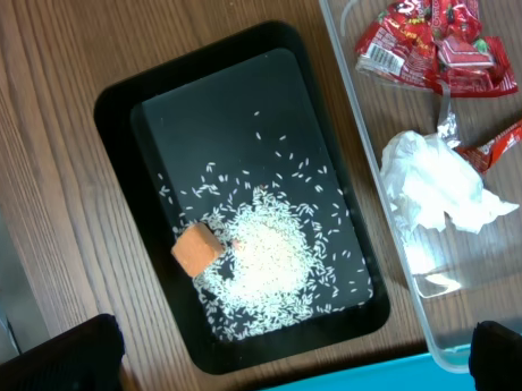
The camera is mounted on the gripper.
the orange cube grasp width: 4.0 centimeters
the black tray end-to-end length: 27.7 centimeters
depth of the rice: 35.0 centimeters
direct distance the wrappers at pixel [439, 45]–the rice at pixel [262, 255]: 23.3 centimeters
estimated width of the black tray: 19.1 centimeters
